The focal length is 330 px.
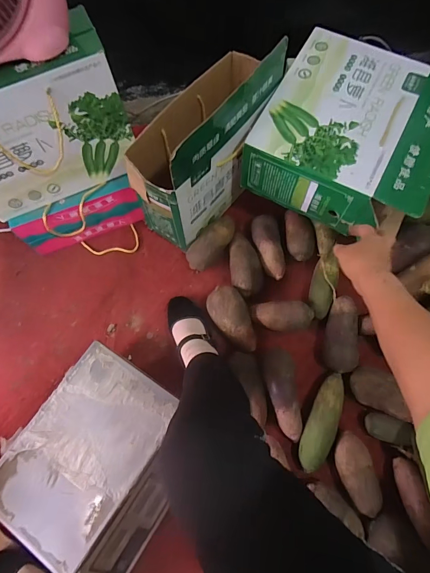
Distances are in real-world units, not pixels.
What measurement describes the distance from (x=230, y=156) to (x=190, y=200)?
0.129m

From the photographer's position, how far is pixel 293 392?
67.0cm

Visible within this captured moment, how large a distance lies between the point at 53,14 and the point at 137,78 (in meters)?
0.508

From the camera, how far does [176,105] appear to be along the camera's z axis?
70.9 cm

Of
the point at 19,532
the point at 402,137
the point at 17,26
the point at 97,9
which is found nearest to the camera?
the point at 17,26

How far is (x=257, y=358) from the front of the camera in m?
0.720

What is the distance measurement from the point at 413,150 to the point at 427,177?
60 millimetres

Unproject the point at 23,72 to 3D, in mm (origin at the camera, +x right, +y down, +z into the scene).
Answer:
(-320, -356, 556)

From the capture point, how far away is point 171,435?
38.0 centimetres

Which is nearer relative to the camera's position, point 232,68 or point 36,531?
point 36,531

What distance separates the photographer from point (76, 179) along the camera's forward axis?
75.0cm

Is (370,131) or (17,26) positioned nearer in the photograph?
(17,26)

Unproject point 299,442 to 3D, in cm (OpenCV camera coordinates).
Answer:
(17.2, 31.6, 67.6)

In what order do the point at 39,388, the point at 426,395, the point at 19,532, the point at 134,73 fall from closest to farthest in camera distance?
the point at 426,395, the point at 19,532, the point at 39,388, the point at 134,73

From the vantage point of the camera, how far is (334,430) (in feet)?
2.181

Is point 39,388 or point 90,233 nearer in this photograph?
point 39,388

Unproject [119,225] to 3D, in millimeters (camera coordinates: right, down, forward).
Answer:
(-254, -163, 890)

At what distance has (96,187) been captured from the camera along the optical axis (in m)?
0.787

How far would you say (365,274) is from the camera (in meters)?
0.424

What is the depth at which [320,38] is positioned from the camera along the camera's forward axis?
0.727 m

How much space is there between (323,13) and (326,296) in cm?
91.6

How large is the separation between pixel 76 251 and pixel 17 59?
438mm

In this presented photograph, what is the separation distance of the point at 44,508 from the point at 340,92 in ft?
3.153
